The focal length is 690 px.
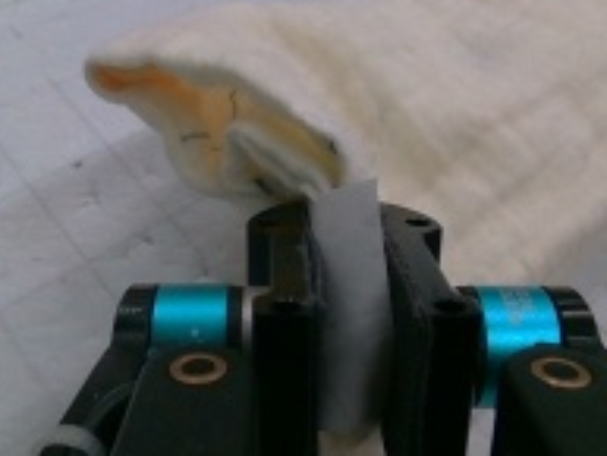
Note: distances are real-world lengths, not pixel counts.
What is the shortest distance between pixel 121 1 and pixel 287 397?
14.6 centimetres

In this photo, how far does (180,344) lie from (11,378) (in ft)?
0.19

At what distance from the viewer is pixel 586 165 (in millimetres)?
164

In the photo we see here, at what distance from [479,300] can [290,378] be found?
25 millimetres

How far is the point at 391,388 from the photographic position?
0.287 feet

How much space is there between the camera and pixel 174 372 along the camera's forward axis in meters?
0.07

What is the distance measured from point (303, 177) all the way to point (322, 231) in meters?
0.02

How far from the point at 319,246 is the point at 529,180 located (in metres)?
0.08

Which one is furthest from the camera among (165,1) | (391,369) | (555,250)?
(165,1)

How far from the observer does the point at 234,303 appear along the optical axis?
0.273 feet

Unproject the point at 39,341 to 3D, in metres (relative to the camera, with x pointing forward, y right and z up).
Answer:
(0.127, -0.050, -0.021)

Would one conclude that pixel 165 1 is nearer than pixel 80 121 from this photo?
No

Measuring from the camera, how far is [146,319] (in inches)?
3.22

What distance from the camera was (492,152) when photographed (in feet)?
0.53

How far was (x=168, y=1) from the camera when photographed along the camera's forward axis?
0.19 metres

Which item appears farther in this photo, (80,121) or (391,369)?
(80,121)

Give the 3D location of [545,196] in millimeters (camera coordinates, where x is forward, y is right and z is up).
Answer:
(158, 55, 7)

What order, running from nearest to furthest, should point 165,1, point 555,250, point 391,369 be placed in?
1. point 391,369
2. point 555,250
3. point 165,1

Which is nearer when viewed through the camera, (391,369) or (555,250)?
(391,369)

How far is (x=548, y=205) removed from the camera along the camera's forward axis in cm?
15.7

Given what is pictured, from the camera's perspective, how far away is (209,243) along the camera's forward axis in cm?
14.4

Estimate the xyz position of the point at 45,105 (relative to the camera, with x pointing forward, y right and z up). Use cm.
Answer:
(16.1, -6.2, 2.9)

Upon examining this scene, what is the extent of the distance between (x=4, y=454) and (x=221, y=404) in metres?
0.07
